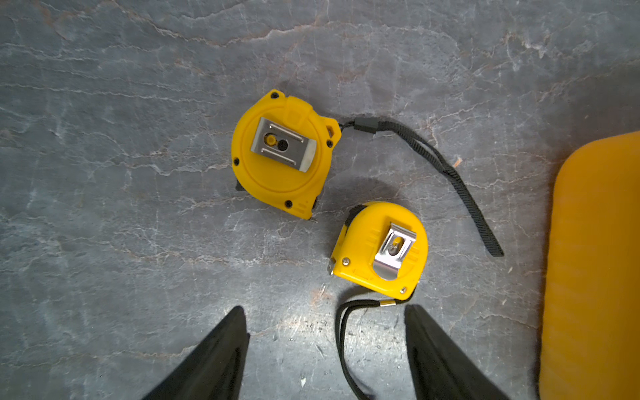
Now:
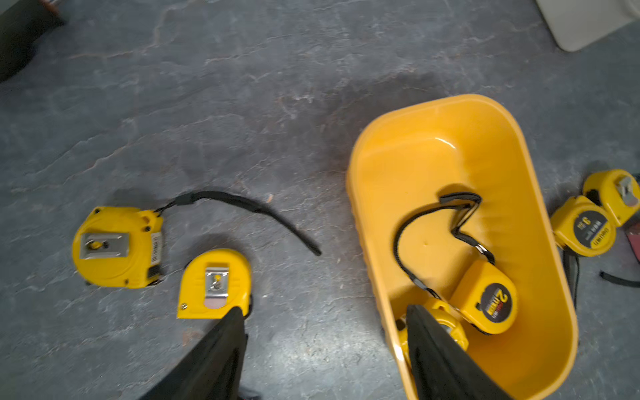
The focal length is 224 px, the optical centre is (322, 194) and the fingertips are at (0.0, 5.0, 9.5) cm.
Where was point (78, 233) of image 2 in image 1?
[250, 115]
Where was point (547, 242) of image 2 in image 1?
out of view
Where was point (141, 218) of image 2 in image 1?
[325, 127]
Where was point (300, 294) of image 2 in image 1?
[456, 294]
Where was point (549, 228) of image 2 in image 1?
out of view
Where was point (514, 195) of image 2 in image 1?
out of view
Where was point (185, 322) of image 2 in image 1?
[321, 278]
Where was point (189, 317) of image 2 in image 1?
[349, 278]
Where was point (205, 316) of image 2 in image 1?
[367, 284]
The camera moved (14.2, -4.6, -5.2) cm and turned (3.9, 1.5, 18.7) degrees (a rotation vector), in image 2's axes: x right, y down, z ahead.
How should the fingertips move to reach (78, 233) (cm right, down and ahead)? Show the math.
In image 1: (250, 115)
Lens distortion: small
With the camera's turn undone = (250, 115) rotated by (-3.9, -1.5, -18.7) degrees = (226, 159)
Shift in x = 226 - 78 = 148 px
Pixels from centre = 226 - 322 = -96 px
Depth = (focal length × move right - pixels from centre × move ahead) / shift = (224 × 14.2 - (-96) × (-5.2)) / 148 = (3180.8 - 499.2) / 148 = 2681.6 / 148 = 18.1 cm
Right of the camera ≈ -19.8 cm
Down from the camera ≈ 3.0 cm
From the fingertips = (right, down, depth) - fingertips = (-19.8, 3.0, 18.1) - (0.0, 5.0, 9.5) = (-19.8, -2.0, 8.6) cm
If I closed now, would that point be between the fingertips? no
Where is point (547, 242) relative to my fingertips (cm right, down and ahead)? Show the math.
In image 1: out of view, so can't triangulate
Estimated depth ≈ 20.1 cm
Right of the camera ≈ 20.2 cm
Down from the camera ≈ 4.1 cm
From the fingertips = (right, down, depth) - fingertips = (20.2, 4.1, 20.1) - (0.0, 5.0, 9.5) = (20.2, -0.9, 10.6) cm
If I closed now, would that point be between the fingertips? no
